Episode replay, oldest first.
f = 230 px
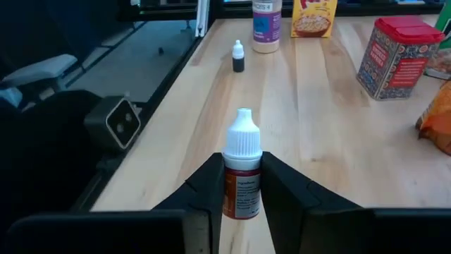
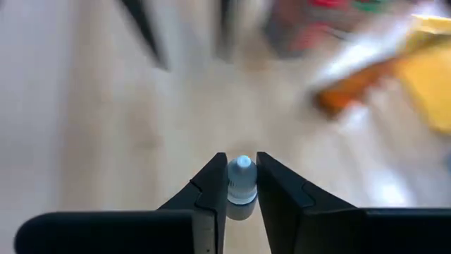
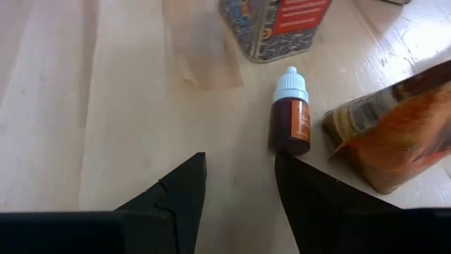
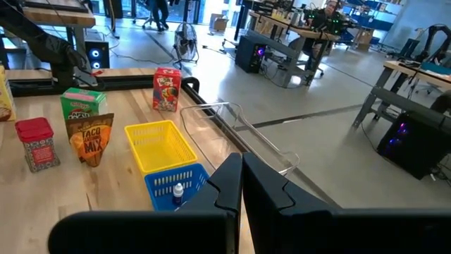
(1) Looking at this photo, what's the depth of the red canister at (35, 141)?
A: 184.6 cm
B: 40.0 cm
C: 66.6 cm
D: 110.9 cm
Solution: B: 40.0 cm
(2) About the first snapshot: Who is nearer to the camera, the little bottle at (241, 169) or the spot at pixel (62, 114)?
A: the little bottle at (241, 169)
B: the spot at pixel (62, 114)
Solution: A: the little bottle at (241, 169)
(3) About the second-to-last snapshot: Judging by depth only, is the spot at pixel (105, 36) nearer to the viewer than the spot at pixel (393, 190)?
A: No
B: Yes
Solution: A: No
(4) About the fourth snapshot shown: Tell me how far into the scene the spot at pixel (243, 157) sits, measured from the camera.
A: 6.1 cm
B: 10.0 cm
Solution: B: 10.0 cm
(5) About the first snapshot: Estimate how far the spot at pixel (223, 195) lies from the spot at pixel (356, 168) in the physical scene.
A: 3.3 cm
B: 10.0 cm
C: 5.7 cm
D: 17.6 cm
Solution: D: 17.6 cm
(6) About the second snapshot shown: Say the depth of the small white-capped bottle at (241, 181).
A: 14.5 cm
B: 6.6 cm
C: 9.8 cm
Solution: C: 9.8 cm
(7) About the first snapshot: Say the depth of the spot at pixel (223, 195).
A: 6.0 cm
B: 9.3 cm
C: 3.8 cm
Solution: B: 9.3 cm
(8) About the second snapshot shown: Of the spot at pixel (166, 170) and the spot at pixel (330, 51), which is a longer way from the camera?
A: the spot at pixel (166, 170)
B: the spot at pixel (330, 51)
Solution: B: the spot at pixel (330, 51)
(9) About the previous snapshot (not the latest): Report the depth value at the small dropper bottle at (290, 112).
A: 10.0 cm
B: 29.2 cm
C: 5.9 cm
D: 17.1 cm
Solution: A: 10.0 cm
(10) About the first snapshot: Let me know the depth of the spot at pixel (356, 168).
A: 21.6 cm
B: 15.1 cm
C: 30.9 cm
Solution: A: 21.6 cm
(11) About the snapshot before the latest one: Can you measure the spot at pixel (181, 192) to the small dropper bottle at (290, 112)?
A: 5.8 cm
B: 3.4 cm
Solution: A: 5.8 cm
